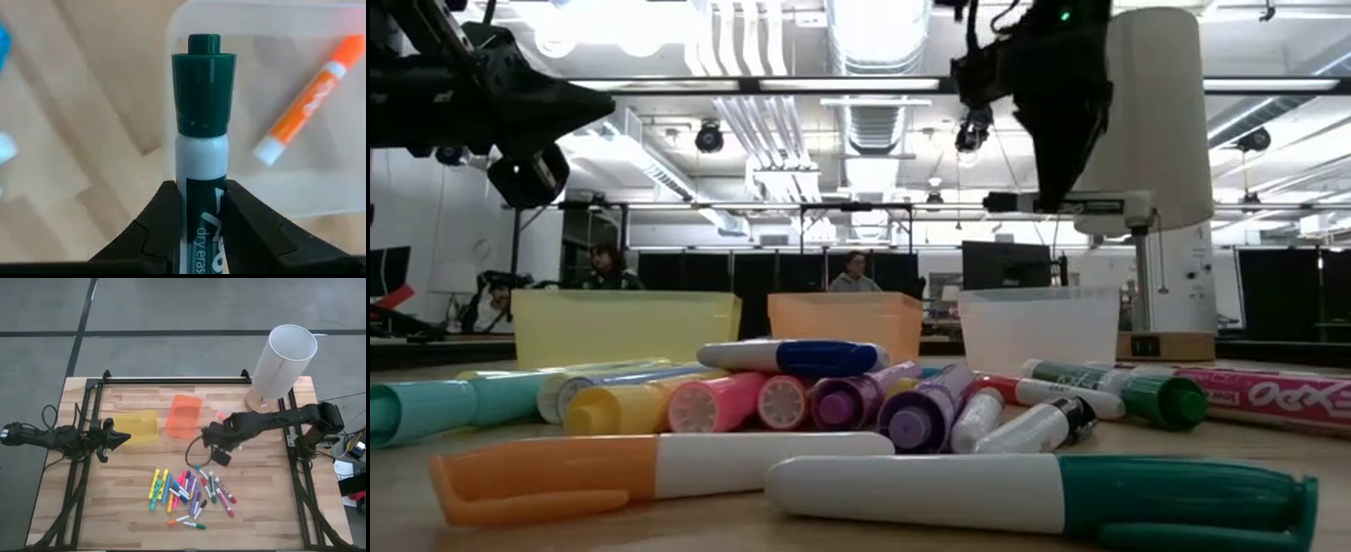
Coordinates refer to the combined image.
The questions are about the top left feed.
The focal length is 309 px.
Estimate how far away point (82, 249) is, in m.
0.238
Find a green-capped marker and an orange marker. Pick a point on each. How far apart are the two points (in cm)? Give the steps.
Green-capped marker: at (203, 72), depth: about 8.2 cm
Orange marker: at (309, 100), depth: about 23.6 cm
Offset in the image plane: about 9.6 cm
Depth offset = 23.6 - 8.2 = 15.4 cm
Straight-line distance = sqrt(offset in the image plane^2 + depth offset^2) = sqrt(9.6^2 + 15.4^2) = 18.1 cm
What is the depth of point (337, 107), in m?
0.255
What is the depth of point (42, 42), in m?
0.205
